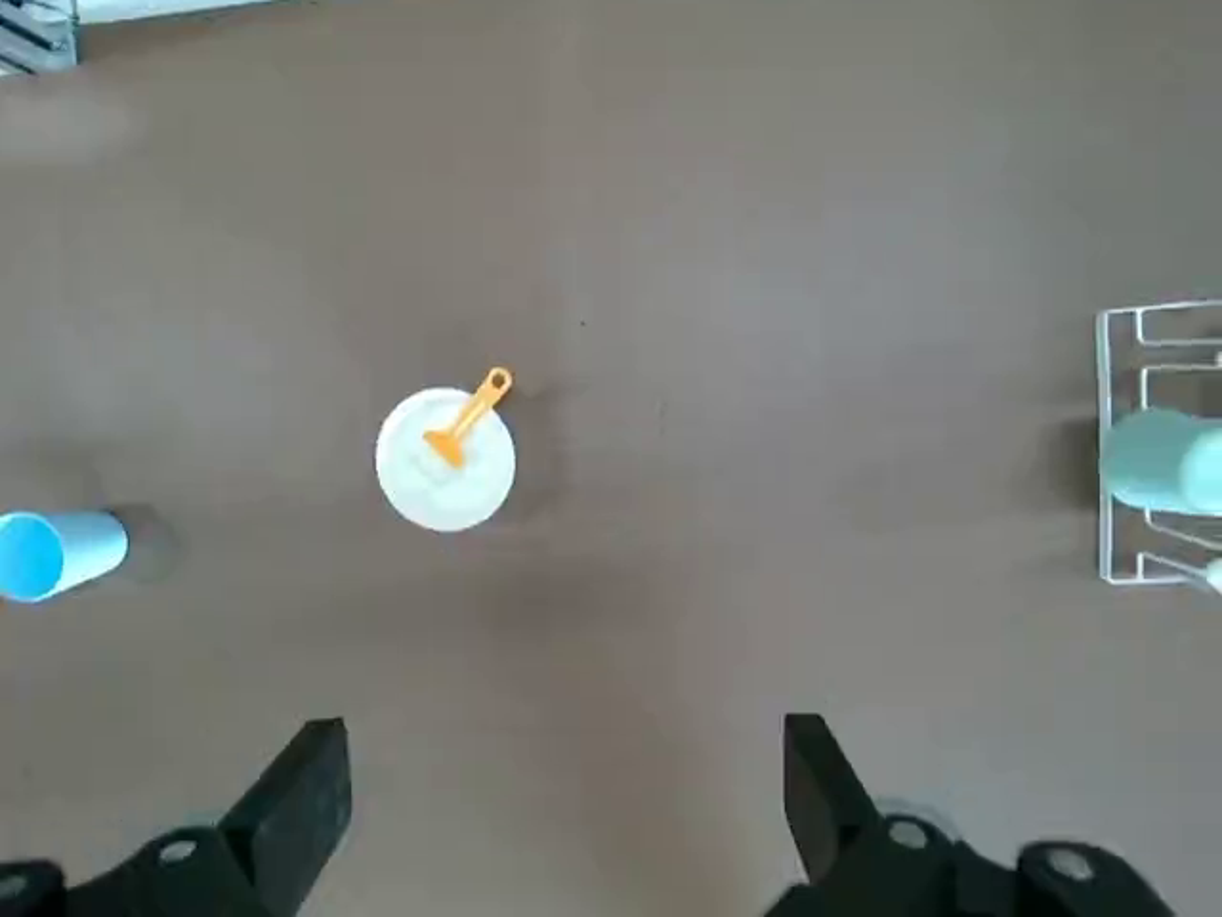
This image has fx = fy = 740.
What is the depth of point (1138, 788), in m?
0.640
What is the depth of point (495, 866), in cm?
70.3
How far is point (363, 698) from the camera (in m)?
0.698
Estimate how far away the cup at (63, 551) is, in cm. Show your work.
Actual size ≈ 6.7 cm
Edges: (63, 512), (63, 591)
Apparent size = 591 − 512 = 79 px
Distance from the camera = focal length × actual size / apparent size = 740 × 6.7 / 79 = 62.8 cm
